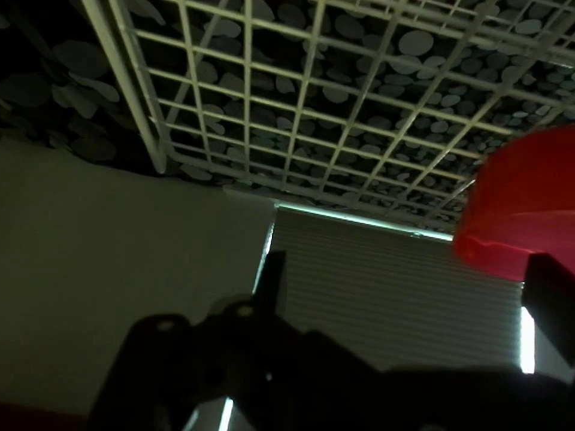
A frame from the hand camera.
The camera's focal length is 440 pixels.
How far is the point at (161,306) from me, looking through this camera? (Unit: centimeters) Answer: Approximately 109.1 cm.
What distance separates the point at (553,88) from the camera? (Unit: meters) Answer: Approximately 0.170 m.
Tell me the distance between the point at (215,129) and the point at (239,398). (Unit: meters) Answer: Approximately 0.184 m.
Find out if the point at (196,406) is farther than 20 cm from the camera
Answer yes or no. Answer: No.
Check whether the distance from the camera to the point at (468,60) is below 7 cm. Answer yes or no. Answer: No.
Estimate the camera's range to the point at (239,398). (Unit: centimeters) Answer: Approximately 11.3 cm.
